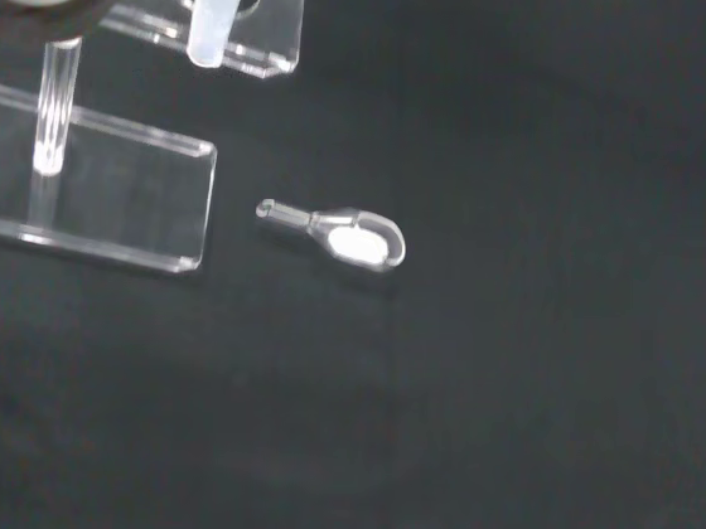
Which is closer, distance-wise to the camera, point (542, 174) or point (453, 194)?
point (453, 194)

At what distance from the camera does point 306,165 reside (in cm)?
55.1

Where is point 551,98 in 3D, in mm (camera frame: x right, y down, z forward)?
(178, -149, 699)

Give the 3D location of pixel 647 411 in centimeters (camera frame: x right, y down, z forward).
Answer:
(21.7, 10.9, 58.0)

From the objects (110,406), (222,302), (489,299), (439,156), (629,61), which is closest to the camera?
(110,406)

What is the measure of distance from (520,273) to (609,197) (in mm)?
141

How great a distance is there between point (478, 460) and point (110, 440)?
23.1cm

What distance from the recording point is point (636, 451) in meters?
0.558

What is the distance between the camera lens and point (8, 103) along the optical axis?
0.476m

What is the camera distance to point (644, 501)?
1.779 feet

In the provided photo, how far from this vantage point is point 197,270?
479mm

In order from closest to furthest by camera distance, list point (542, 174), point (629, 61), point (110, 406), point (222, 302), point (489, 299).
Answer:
point (110, 406)
point (222, 302)
point (489, 299)
point (542, 174)
point (629, 61)

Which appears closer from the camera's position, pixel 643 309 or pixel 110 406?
pixel 110 406

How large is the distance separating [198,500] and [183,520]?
0.043ft

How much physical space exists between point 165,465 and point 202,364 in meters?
0.062

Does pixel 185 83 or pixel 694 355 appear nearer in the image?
pixel 185 83

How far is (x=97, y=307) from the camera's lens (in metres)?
0.443

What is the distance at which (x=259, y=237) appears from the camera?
508 mm

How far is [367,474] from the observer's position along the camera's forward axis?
46.6 cm

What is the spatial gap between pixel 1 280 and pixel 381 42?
1.188 ft

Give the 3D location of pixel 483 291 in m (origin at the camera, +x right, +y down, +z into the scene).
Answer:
(0.096, 0.020, 0.566)

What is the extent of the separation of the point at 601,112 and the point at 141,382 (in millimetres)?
495

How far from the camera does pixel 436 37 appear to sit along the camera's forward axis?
672 millimetres
